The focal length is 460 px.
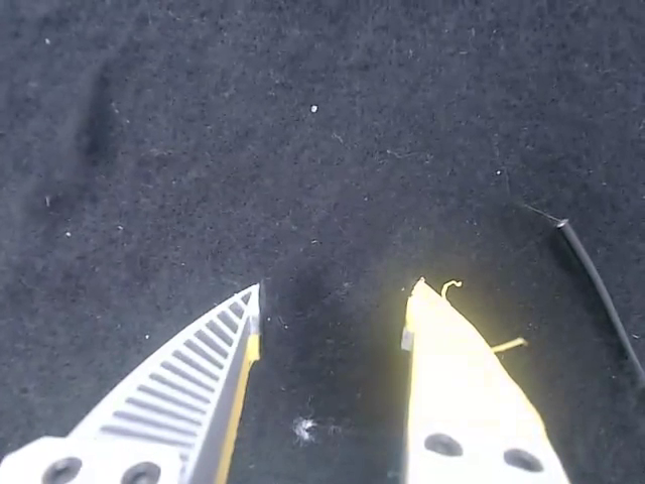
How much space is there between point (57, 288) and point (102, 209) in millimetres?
27

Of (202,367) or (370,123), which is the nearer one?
(202,367)

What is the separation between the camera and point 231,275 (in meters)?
0.139

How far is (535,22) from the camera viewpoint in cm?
14.5

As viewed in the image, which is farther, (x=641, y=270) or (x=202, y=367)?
(x=641, y=270)

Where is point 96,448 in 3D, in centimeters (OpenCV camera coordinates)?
(-3.3, 3.3, 7.1)

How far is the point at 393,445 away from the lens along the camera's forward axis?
0.144 metres

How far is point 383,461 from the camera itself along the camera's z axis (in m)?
0.144

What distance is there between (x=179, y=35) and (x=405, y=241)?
0.303ft

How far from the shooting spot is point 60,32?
0.139 metres

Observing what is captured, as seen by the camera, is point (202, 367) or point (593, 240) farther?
point (593, 240)

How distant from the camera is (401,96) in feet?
0.465

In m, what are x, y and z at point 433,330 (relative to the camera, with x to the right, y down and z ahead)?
(0.028, 0.022, 0.105)

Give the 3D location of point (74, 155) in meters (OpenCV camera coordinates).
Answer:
(-0.071, -0.024, 0.138)

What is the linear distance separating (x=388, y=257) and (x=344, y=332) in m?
0.027

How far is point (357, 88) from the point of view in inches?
5.54

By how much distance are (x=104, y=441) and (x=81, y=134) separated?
0.096 m

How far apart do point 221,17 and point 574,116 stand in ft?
0.376

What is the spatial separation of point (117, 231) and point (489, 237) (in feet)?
0.375

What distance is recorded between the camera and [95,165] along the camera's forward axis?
138mm

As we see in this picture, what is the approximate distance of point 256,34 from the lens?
13.8cm
